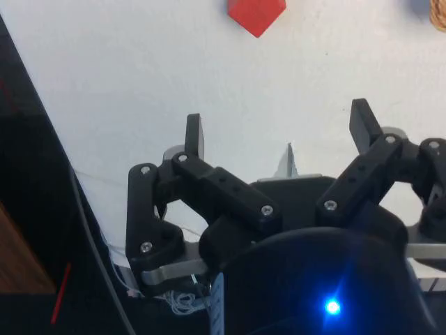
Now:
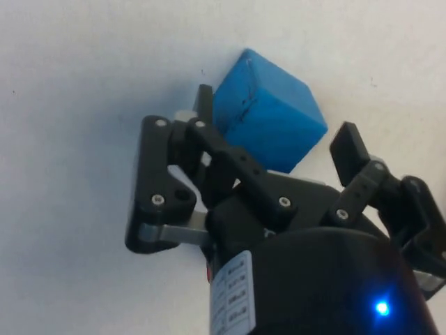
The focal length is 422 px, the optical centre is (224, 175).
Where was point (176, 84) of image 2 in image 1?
out of view
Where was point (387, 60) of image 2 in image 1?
out of view
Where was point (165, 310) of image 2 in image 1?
[209, 74]
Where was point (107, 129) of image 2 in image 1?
out of view
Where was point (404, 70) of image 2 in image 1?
out of view
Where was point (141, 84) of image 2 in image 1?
out of view
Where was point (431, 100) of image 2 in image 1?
out of view
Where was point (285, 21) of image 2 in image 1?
out of view
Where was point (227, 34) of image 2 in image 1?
out of view
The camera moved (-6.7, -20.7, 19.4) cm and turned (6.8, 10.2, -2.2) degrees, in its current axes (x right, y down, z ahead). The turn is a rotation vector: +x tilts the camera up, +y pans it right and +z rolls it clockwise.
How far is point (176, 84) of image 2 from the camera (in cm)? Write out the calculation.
In image 1: out of view, so can't triangulate
Depth: about 26.2 cm
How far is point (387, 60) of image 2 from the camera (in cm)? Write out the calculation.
In image 1: out of view, so can't triangulate
Depth: about 26.3 cm
